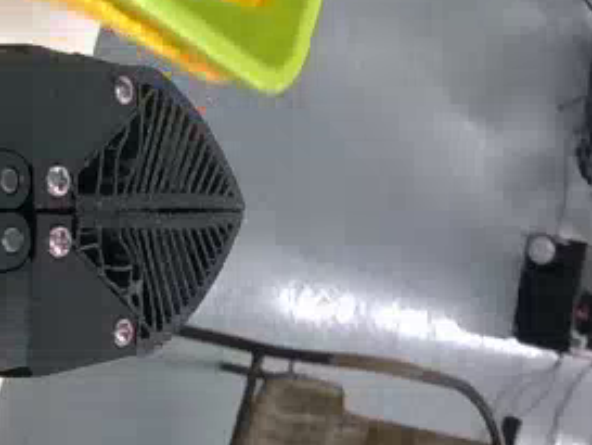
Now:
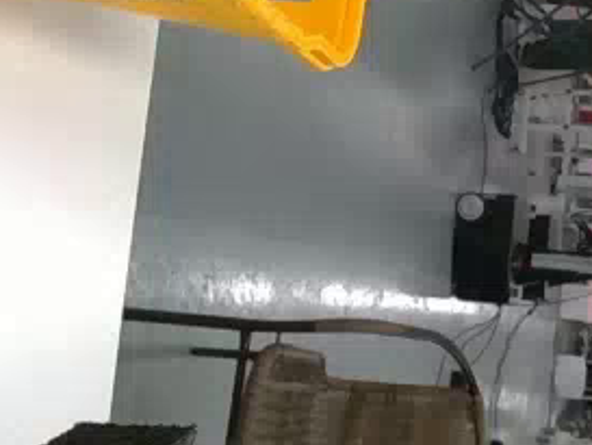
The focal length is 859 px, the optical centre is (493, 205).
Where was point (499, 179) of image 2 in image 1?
[577, 225]
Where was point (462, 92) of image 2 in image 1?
[547, 132]
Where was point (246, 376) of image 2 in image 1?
[253, 402]
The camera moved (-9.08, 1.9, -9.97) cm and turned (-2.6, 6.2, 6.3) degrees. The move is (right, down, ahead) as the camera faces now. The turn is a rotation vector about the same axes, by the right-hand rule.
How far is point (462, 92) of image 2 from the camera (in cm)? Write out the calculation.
Match in image 1: (547, 132)
Lens distortion: small
Corrected for the turn = (547, 132) rotated by (2.6, -6.2, -6.3) degrees = (444, 92)
Disparity in x = 444 − 462 = -18 px
Pixels from centre = 444 − 493 = -49 px
Depth = (focal length × move right − pixels from centre × move ahead) / disparity = (859 × (-9.08) − (-49) × (-9.97)) / (-18) = (-7799.72 − 488.53) / (-18) = -8288.25 / (-18) = 460.5 cm
